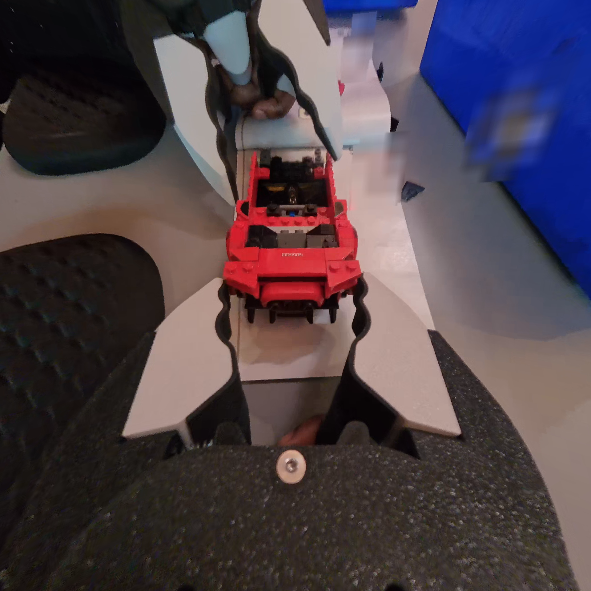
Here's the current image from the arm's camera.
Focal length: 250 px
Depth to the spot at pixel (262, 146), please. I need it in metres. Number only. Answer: 0.210
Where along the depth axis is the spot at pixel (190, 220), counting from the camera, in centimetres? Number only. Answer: 18.9
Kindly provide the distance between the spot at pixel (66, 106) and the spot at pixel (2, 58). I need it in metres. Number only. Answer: 0.106
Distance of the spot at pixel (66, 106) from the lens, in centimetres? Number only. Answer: 21.0
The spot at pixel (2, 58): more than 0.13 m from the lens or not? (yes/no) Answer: Yes.
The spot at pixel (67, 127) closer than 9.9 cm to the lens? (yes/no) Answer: No.
